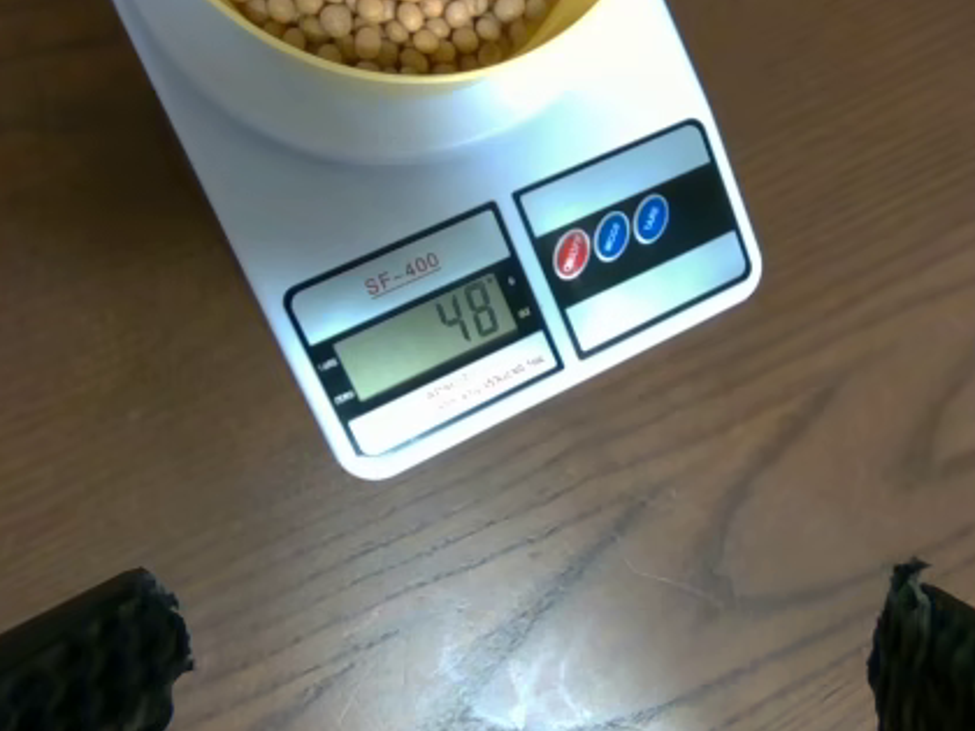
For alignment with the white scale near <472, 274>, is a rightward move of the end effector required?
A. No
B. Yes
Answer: A
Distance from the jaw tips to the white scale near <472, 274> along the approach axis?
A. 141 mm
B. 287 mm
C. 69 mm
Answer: A
